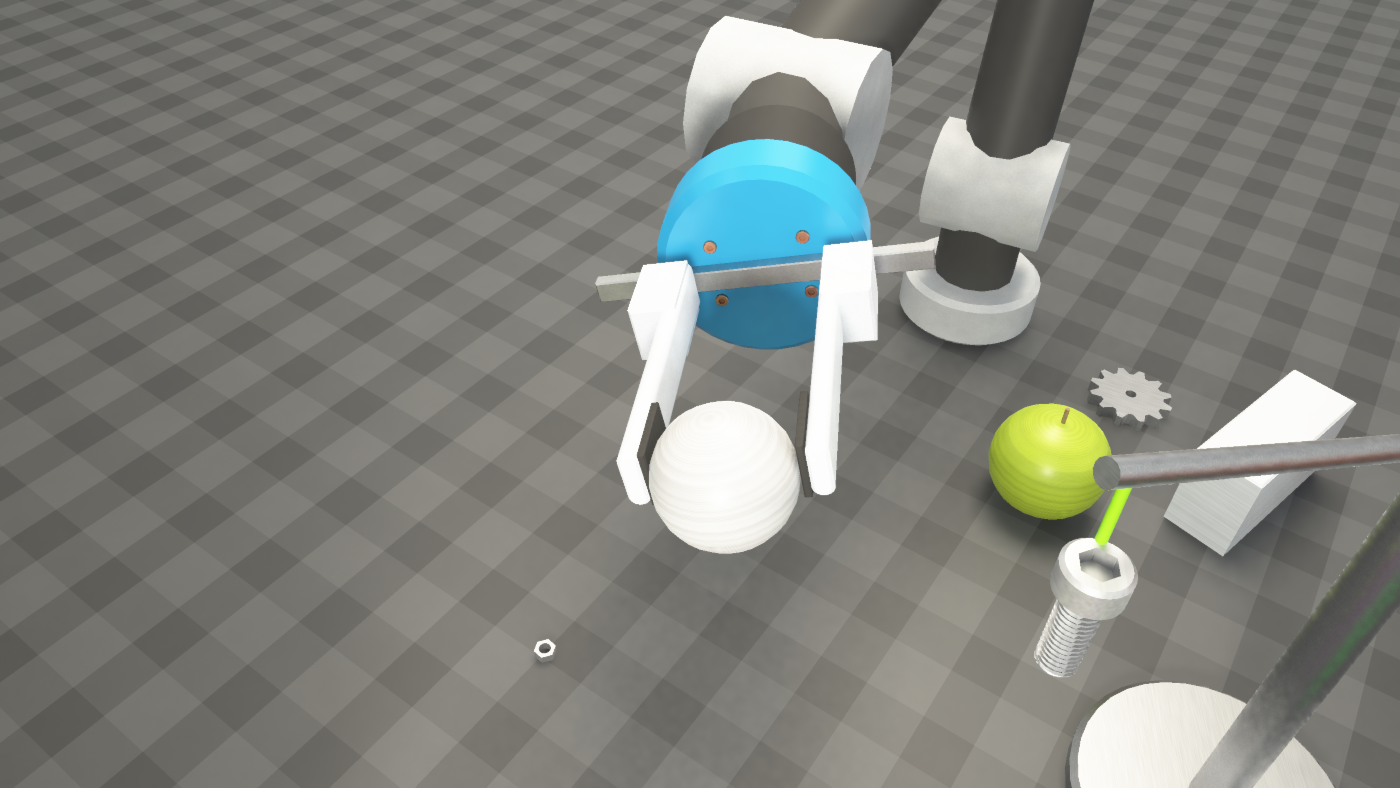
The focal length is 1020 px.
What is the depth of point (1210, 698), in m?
0.49
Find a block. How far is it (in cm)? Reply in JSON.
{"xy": [1256, 497], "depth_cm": 53.9}
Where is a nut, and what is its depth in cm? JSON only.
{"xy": [542, 646], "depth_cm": 51.9}
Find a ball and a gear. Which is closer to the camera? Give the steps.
Ball: pixel (724, 477), depth: about 26.6 cm
Gear: pixel (1129, 399), depth: about 65.7 cm
Depths: 26.6 < 65.7
Answer: ball
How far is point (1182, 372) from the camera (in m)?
0.69
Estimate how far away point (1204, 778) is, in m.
0.44
